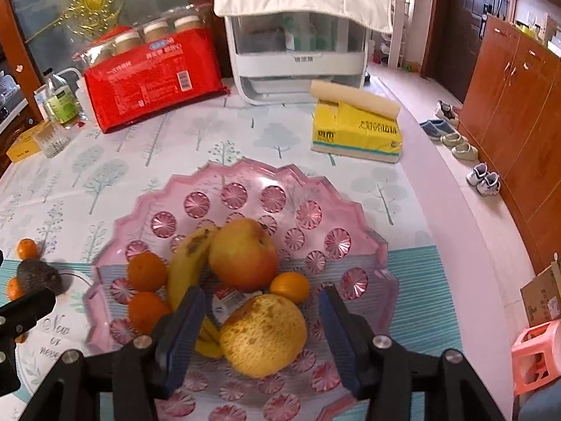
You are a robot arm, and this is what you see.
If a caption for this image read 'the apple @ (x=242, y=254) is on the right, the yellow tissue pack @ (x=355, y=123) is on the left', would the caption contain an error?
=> yes
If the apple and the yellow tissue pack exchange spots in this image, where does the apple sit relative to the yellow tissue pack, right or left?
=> right
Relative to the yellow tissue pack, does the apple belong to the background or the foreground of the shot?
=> the foreground
